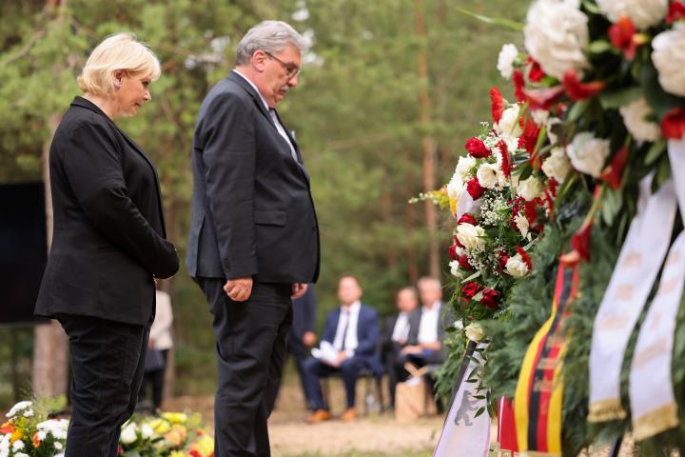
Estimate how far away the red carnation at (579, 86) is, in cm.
527.3
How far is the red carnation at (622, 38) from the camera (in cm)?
516.0
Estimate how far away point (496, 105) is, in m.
8.17
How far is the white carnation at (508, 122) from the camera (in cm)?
771.1
